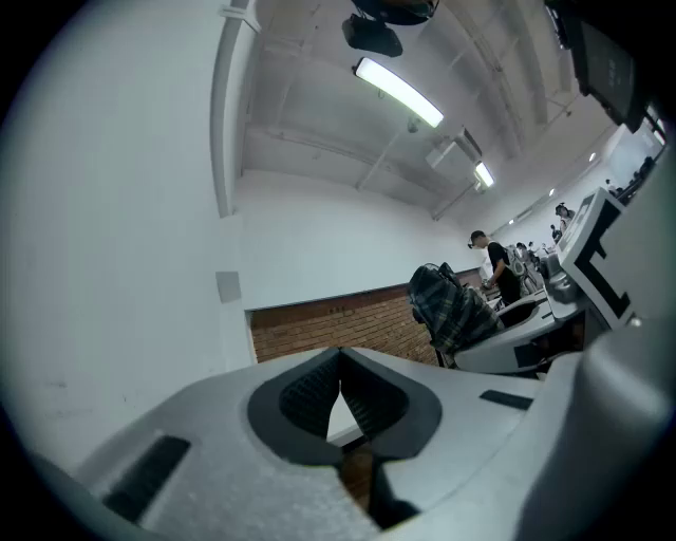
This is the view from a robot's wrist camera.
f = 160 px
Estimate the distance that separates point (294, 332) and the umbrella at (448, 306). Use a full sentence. The segment joining point (294, 332) and the umbrella at (448, 306) has a length of 1.343 m.
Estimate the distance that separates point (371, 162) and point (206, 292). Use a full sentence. The segment joining point (371, 162) and point (206, 292) has a length of 2.490 m.
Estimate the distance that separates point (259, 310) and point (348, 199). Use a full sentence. The segment joining point (259, 310) and point (348, 199) has a length of 1.838 m.
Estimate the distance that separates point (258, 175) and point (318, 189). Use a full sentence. The segment joining point (258, 175) and point (318, 189) has a length of 0.789 m.
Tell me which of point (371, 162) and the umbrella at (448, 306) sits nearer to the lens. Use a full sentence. Point (371, 162) and the umbrella at (448, 306) differ in depth, and the closer of them is the umbrella at (448, 306).
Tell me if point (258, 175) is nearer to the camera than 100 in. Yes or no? yes
